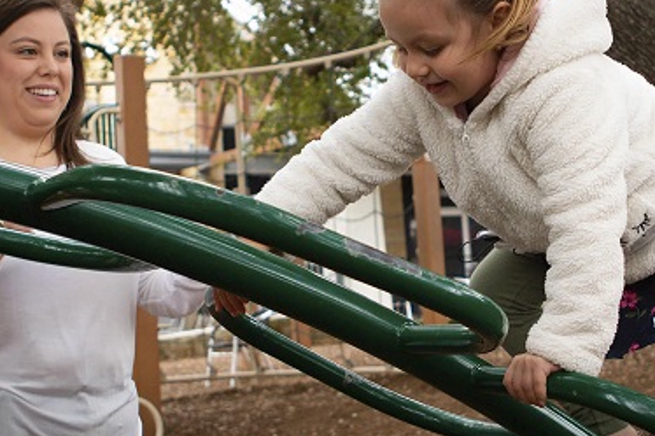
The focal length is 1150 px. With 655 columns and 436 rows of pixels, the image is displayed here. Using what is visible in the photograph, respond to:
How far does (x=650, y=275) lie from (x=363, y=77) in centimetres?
628

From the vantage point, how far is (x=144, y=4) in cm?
934

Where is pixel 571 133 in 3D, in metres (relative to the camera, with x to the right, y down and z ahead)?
(0.33, -0.11, 1.57)

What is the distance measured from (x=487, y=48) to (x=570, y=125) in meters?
0.16

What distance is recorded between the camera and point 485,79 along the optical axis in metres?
1.68

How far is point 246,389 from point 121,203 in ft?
21.0

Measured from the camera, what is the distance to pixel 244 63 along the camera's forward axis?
10.1 meters

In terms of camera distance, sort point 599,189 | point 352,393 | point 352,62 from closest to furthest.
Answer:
point 599,189, point 352,393, point 352,62

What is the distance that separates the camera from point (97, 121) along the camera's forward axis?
597 centimetres

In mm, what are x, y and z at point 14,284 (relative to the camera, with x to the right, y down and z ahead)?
(-491, 104, 1820)

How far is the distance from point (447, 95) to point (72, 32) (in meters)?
0.81

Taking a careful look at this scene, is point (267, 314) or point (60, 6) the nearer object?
point (60, 6)

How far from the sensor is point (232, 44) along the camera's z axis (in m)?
9.87

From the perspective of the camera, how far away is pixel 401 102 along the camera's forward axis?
6.07 feet

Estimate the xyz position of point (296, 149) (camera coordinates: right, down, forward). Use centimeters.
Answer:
(-22, -50, 839)

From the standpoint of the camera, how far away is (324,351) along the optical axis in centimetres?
985

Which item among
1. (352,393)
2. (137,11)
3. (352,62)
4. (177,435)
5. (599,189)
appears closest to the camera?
(599,189)

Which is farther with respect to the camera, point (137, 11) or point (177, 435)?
point (137, 11)

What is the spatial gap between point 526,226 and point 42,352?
78cm

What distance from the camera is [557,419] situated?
4.96ft

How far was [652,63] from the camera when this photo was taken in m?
4.53

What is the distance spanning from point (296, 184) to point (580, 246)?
50cm

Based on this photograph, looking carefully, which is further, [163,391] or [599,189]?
[163,391]
